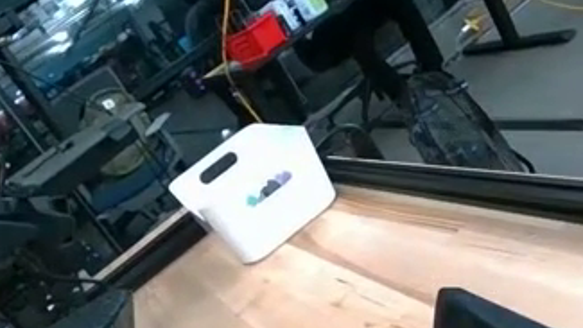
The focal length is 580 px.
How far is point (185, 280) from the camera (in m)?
0.675
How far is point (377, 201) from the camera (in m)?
0.561
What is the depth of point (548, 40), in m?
2.950
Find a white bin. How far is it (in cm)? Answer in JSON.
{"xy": [273, 183], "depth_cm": 59.1}
